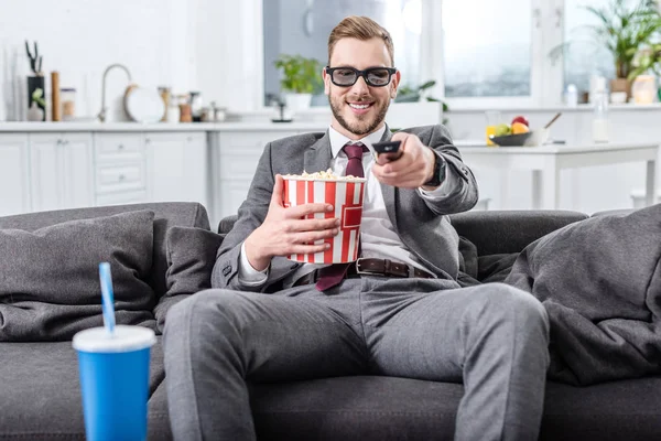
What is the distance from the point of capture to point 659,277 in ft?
5.69

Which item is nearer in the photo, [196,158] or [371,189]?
[371,189]

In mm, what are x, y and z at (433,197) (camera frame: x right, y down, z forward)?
(215, -47, 1829)

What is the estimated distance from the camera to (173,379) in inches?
57.4

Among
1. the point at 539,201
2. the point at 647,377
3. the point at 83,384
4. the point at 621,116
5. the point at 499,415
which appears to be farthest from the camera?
the point at 621,116

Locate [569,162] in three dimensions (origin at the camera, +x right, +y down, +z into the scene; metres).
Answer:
(1.03, -0.25, 3.77)

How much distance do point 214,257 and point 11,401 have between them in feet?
2.29

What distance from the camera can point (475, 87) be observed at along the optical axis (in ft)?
20.4

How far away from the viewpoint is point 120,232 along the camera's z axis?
2223 mm

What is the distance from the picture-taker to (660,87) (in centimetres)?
562

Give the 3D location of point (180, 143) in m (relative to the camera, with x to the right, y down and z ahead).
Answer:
(-0.97, -0.50, 5.67)

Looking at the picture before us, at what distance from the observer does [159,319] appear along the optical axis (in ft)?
6.95

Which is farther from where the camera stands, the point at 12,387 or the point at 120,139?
the point at 120,139

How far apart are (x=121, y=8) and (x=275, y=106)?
1.27 m

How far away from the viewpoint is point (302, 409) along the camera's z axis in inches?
63.6

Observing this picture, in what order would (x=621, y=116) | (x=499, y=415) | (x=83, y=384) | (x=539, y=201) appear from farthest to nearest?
(x=621, y=116) → (x=539, y=201) → (x=499, y=415) → (x=83, y=384)

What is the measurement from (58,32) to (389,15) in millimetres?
2455

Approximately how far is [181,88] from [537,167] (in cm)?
340

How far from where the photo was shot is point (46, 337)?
2.11 meters

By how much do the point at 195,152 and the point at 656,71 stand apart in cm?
303

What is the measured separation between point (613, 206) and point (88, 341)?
17.2 ft

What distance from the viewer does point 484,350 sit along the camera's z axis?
1.49m

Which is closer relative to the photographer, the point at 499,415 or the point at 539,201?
the point at 499,415
